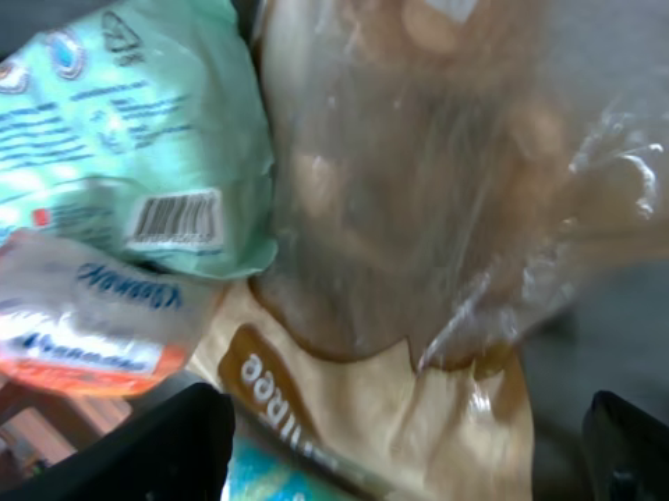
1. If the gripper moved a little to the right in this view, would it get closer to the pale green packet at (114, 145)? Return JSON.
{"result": "no"}
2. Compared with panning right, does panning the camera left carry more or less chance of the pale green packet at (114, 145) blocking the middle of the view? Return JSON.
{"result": "more"}
